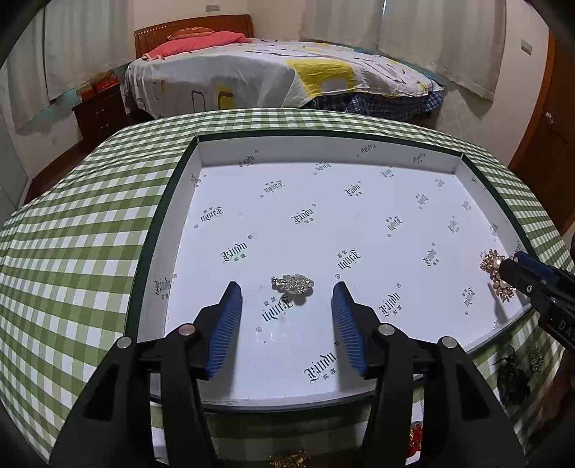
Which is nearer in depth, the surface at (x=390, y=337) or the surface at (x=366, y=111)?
surface at (x=390, y=337)

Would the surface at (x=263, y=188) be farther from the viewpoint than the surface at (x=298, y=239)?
Yes.

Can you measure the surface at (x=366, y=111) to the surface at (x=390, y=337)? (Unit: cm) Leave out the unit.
65.8

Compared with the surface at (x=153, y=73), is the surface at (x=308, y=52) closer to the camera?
Yes.

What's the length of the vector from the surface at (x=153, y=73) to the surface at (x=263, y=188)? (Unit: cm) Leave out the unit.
127.9

